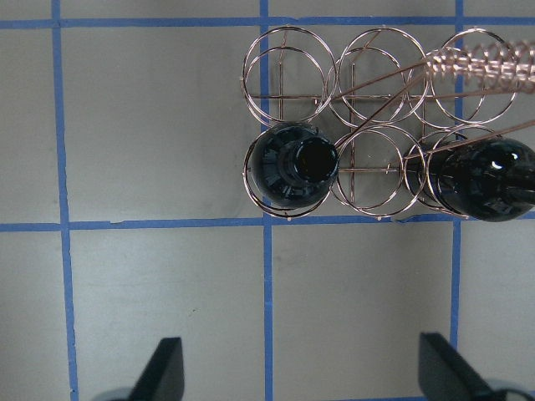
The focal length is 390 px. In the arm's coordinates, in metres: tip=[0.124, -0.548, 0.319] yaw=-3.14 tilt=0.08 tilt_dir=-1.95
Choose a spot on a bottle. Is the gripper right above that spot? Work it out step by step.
Bottle: at (294, 160)
Spot straight below the gripper: (272, 242)
Error right in the image ≈ 0.005 m
Error up in the image ≈ 0.080 m
Image right, in the arm's axes = (cos(yaw), sin(yaw)) = (cos(-3.14), sin(-3.14)) = (-1.000, -0.002)
Image up, in the arm's axes = (-sin(yaw), cos(yaw)) = (0.002, -1.000)
Move = error right × image right + error up × image up = 0.005 × (-1.000, -0.002) + 0.080 × (0.002, -1.000) = (-0.005, -0.080) m
Goal = tip + move = (0.124, -0.548) + (-0.005, -0.080) = (0.119, -0.628) m
Length of the move = √((-0.005)² + (-0.080)²) = 0.080 m
Lined up (within 0.02 m)? 0.080 ≥ 0.02, so no
